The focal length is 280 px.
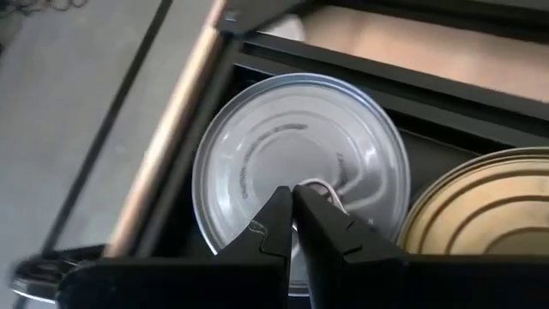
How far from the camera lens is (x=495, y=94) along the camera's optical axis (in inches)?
4.32

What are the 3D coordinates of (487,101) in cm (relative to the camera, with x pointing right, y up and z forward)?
(8.5, 2.1, 11.0)

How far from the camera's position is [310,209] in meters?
0.084

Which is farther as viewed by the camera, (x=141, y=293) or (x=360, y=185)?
(x=360, y=185)

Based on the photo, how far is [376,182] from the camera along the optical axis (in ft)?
0.383

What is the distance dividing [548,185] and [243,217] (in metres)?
0.116

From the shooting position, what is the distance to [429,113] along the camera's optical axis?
119 millimetres

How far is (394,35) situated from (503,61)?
0.146 feet

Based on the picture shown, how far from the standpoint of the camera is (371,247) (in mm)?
61

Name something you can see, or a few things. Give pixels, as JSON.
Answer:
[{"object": "gold tin", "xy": [489, 206]}]

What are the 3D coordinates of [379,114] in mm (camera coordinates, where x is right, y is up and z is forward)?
(45, 17, 119)

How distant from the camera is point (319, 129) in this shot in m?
0.118

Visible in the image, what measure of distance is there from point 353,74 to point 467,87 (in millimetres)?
47

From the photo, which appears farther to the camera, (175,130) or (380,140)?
(175,130)

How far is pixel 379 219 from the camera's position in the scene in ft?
0.380

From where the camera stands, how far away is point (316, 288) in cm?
8.0

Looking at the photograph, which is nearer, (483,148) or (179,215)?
(483,148)

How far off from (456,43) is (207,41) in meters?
0.121
